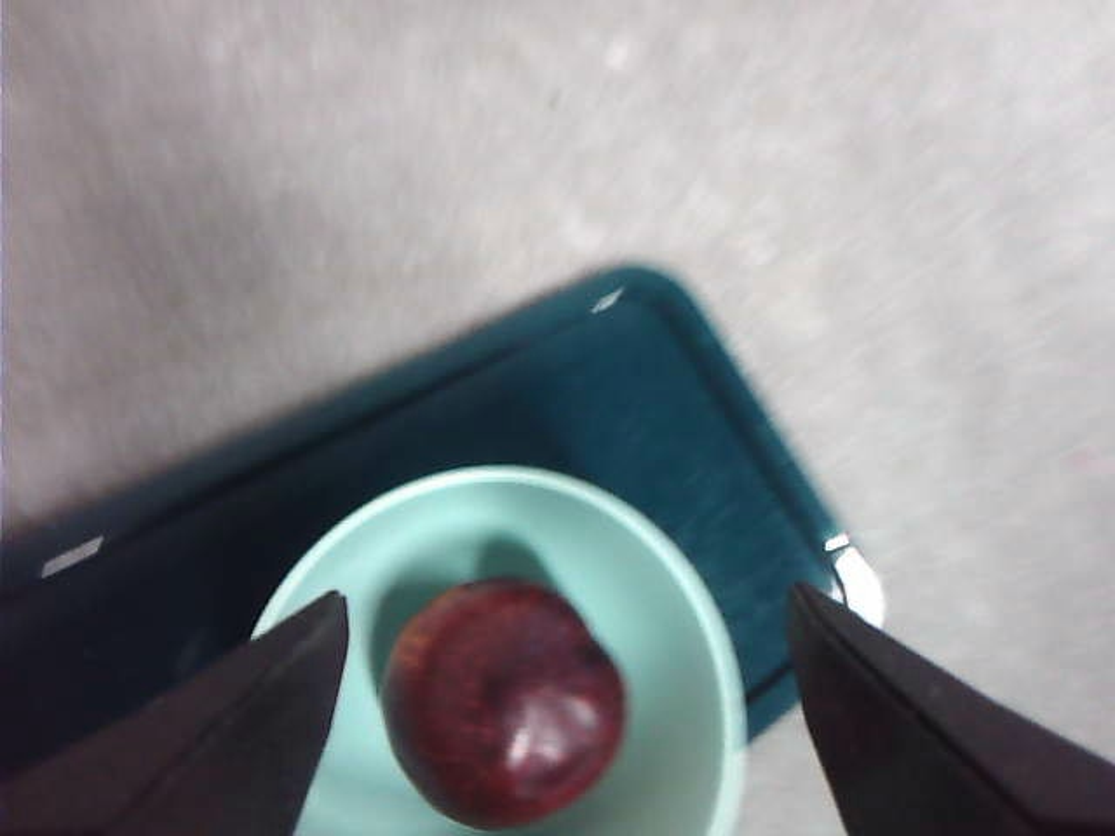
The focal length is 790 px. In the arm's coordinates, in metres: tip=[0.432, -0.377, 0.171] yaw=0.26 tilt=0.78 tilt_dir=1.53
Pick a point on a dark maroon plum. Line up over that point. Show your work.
Dark maroon plum: pixel (502, 702)
Where the gripper would land: (483, 655)
Offset right in the picture: about 0.005 m
Offset up in the picture: about -0.012 m
Picture right, in the arm's axes = (cos(yaw), sin(yaw)) = (cos(0.26), sin(0.26)) = (0.966, 0.257)
Picture up, in the arm's axes = (-sin(yaw), cos(yaw)) = (-0.257, 0.966)
Move = offset right * picture right + offset up * picture up = 0.005 * (0.966, 0.257) + (-0.012) * (-0.257, 0.966) = (0.008, -0.010) m
Target = tip + move = (0.432, -0.377) + (0.008, -0.010) = (0.440, -0.387) m
Distance to move = sqrt(0.008^2 + (-0.010)^2) = 0.013 m
Already lined up (within 0.02 m)? 0.013 < 0.02, so yes
